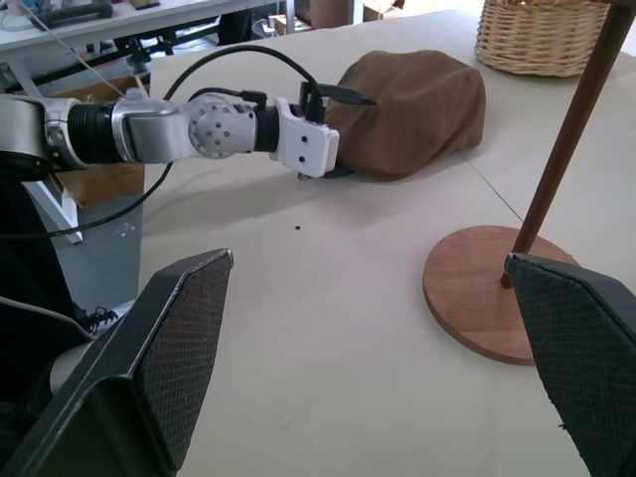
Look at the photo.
**Question:** The surface at x=58, y=32 vs the surface at x=330, y=266, which is nearer the lens?
**Answer:** the surface at x=330, y=266

**Question:** What is the distance between the camera and the surface at x=166, y=368? Give it in cm.
**Answer:** ~6.5 centimetres

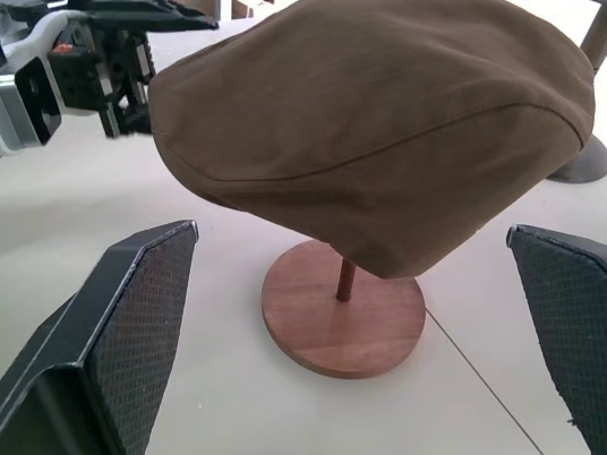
**Question:** The surface at x=352, y=28 vs the surface at x=111, y=67, which is nearer the lens?
**Answer:** the surface at x=352, y=28

**Question:** What is the distance between the camera and the surface at x=93, y=31? Give it in cm.
**Answer:** ~25.5 centimetres

